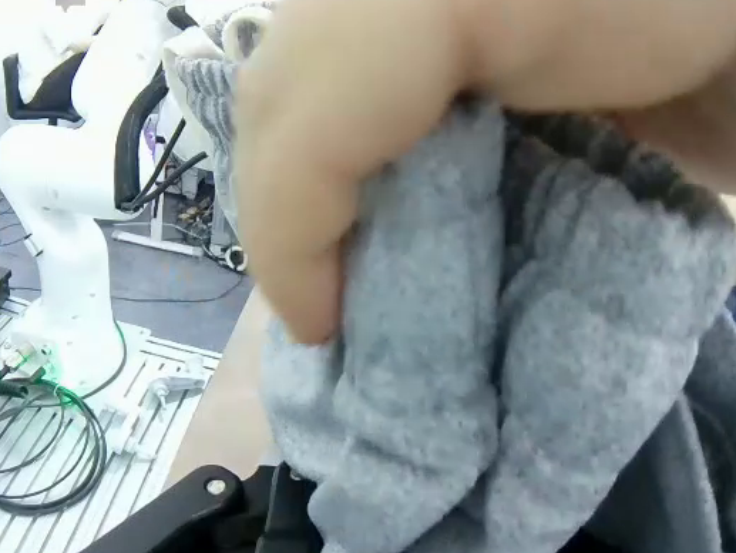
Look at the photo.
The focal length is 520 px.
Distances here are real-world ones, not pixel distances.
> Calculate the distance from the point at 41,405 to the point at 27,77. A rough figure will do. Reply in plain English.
The estimated distance from the point at 27,77 to the point at 41,405 is 234 centimeters.
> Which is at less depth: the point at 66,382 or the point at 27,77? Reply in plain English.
Comparing the point at 66,382 with the point at 27,77, the nearer to the camera is the point at 66,382.
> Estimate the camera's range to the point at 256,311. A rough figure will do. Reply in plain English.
The point at 256,311 has a depth from the camera of 77 centimeters.
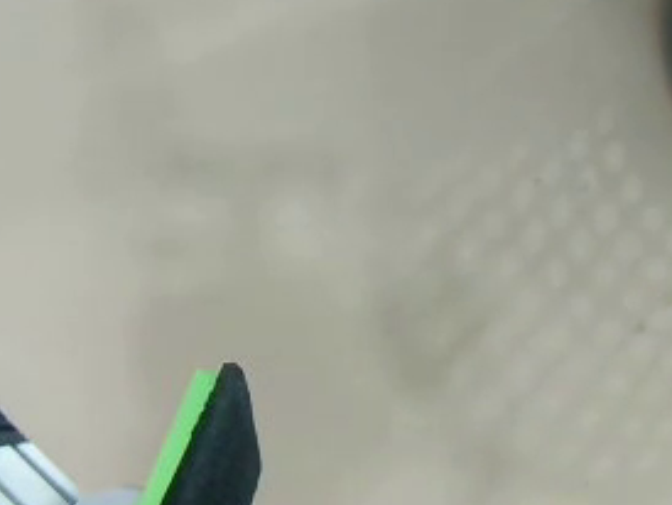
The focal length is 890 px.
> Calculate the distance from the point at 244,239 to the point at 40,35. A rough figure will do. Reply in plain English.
The estimated distance from the point at 40,35 to the point at 244,239 is 14 centimeters.
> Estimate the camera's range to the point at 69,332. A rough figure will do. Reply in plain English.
The point at 69,332 has a depth from the camera of 42 centimeters.
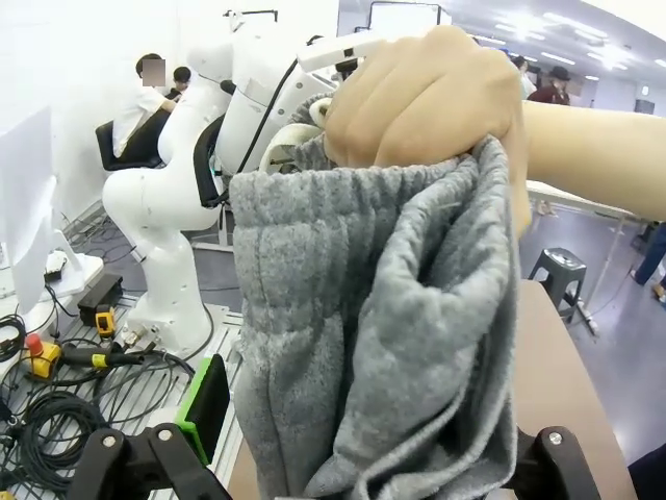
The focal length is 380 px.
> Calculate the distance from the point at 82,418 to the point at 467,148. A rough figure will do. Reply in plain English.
The estimated distance from the point at 467,148 to the point at 82,418 is 75 centimeters.
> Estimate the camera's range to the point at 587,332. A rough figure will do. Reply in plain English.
The point at 587,332 has a depth from the camera of 202 centimeters.
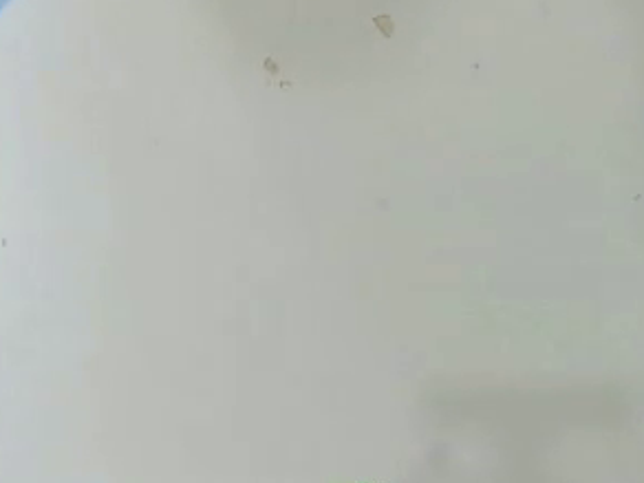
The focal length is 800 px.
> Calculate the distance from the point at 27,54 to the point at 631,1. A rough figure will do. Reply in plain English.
The estimated distance from the point at 631,1 to the point at 27,54 is 34 centimeters.
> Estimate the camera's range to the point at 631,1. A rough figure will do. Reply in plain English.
The point at 631,1 has a depth from the camera of 30 centimeters.
